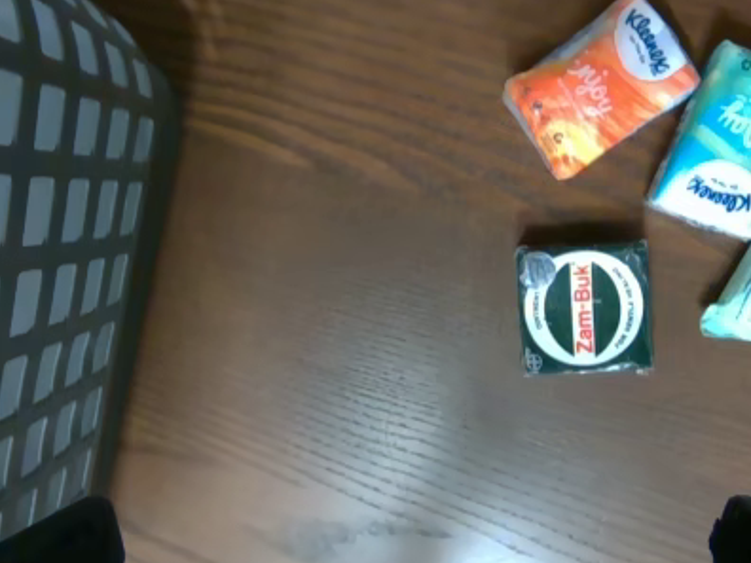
From the camera's point of view, which way should the gripper move to reach the teal tissue pack at (732, 135), right or left? Answer: Right.
To push the teal tissue pack at (732, 135) toward the orange Kleenex pack at (596, 84), should I put my hand on the right or left side of the teal tissue pack at (732, 135), as seen from the camera? Answer: Right.
From the camera's perspective, should a hand pushing the orange Kleenex pack at (596, 84) sideways away from the gripper start on its left or right side? Answer: Left.
